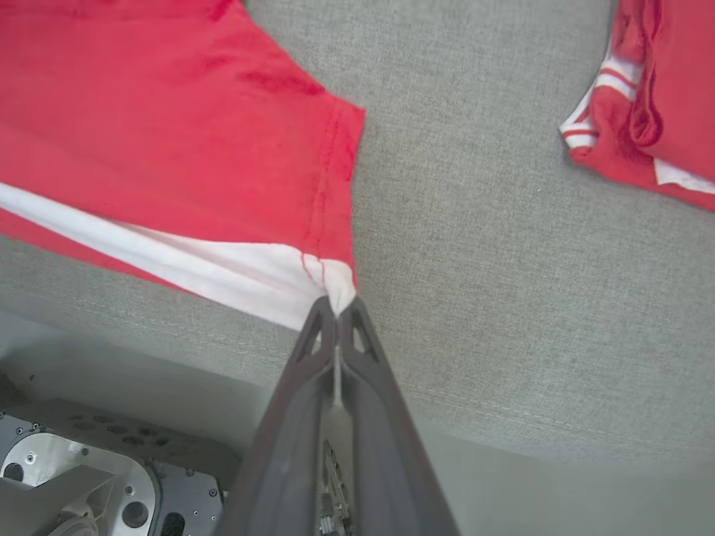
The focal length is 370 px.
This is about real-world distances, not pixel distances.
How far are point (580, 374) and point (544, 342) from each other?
30 millimetres

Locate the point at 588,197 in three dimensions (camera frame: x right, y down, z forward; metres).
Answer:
(0.135, -0.041, 0.220)

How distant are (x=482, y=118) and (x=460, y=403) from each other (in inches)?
6.47

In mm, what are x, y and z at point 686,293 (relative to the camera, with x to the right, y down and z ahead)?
(200, 16, 221)

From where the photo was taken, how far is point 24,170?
0.613ft

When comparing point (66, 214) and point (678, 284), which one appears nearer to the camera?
point (66, 214)

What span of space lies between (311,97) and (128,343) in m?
0.181

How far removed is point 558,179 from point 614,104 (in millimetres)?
47

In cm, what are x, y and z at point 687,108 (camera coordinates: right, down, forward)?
(17.9, -8.7, 20.2)

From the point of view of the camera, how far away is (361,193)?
213 millimetres

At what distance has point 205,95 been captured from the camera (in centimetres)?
20.1

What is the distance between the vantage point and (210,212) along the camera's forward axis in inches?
7.40

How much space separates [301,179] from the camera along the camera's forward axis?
19.9 centimetres

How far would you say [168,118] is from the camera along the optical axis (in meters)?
0.199

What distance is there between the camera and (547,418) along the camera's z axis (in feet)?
0.683

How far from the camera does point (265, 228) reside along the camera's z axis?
0.187 m

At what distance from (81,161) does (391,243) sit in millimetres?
170

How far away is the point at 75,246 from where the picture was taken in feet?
0.624

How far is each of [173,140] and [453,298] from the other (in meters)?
0.175
